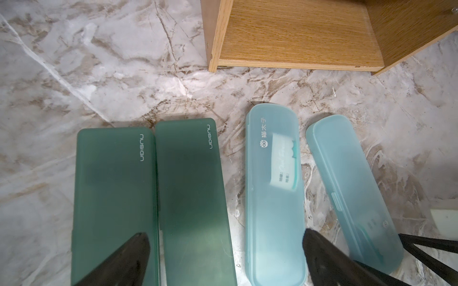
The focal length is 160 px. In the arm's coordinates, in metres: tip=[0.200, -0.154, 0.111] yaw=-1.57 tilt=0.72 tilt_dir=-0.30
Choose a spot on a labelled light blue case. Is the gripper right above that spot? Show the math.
Labelled light blue case: pixel (275, 265)
Where the gripper would land: (207, 215)
Offset right in the picture: about 0.081 m
Offset up in the picture: about -0.055 m
Picture right, in the arm's axes = (cos(yaw), sin(yaw)) = (cos(-1.57), sin(-1.57)) = (0.001, -1.000)
Picture up, in the arm's axes = (-sin(yaw), cos(yaw)) = (1.000, 0.001)
Move = offset right * picture right + offset up * picture up = 0.081 * (0.001, -1.000) + (-0.055) * (1.000, 0.001) = (-0.055, -0.081) m
New position = tip + move = (0.200, -0.154) + (-0.055, -0.081) = (0.145, -0.235) m
Length of the move = sqrt((-0.055)^2 + (-0.081)^2) = 0.098 m
Lined up (within 0.02 m)? 0.098 >= 0.02, so no
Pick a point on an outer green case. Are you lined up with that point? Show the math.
Outer green case: pixel (115, 177)
Where the gripper would land: (207, 215)
Offset right in the picture: about -0.091 m
Offset up in the picture: about 0.037 m
Picture right, in the arm's axes = (cos(yaw), sin(yaw)) = (cos(-1.57), sin(-1.57)) = (0.001, -1.000)
Picture up, in the arm's axes = (-sin(yaw), cos(yaw)) = (1.000, 0.001)
Move = offset right * picture right + offset up * picture up = -0.091 * (0.001, -1.000) + 0.037 * (1.000, 0.001) = (0.037, 0.091) m
New position = tip + move = (0.200, -0.154) + (0.037, 0.091) = (0.237, -0.063) m
Length of the move = sqrt(0.037^2 + 0.091^2) = 0.098 m
Lined up (within 0.02 m)? 0.098 >= 0.02, so no
